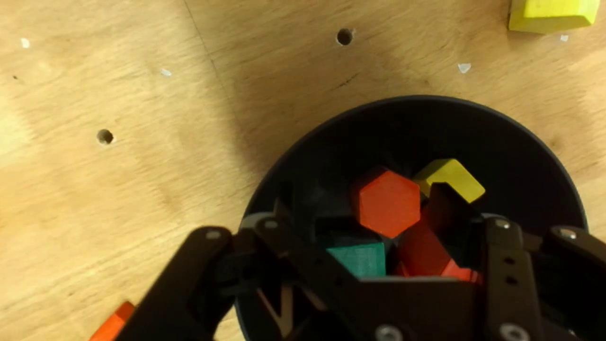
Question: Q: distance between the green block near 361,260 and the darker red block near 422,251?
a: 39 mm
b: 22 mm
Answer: a

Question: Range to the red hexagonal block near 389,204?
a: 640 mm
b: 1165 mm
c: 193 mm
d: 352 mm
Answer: c

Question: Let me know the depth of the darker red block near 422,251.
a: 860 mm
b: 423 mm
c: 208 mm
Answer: c

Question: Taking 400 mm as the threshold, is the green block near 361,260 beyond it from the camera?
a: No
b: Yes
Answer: a

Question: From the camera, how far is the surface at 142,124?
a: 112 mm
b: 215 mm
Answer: b

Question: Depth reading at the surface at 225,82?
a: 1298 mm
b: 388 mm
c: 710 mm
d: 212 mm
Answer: d

